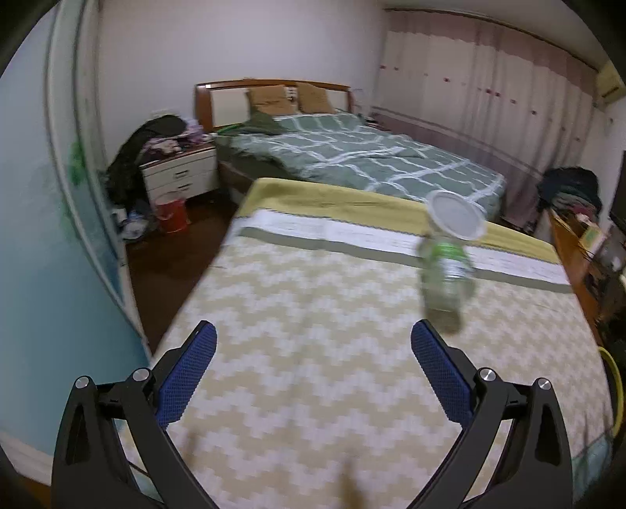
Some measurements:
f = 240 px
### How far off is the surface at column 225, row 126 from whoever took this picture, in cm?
184.1cm

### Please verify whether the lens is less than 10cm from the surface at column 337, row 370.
No

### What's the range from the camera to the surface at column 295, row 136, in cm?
155.8cm

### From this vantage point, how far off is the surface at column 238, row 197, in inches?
63.9in

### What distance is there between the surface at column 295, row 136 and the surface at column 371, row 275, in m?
1.583m

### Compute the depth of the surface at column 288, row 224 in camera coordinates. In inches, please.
12.6in

